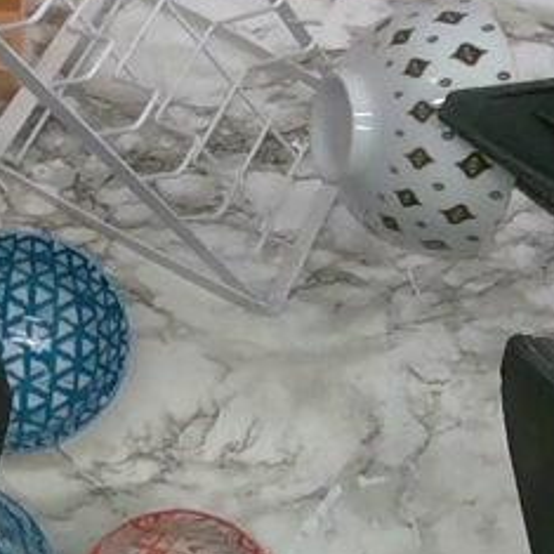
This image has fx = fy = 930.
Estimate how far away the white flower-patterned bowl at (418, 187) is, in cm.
37.8
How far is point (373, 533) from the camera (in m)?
0.563
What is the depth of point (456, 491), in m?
0.586
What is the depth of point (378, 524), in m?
0.565
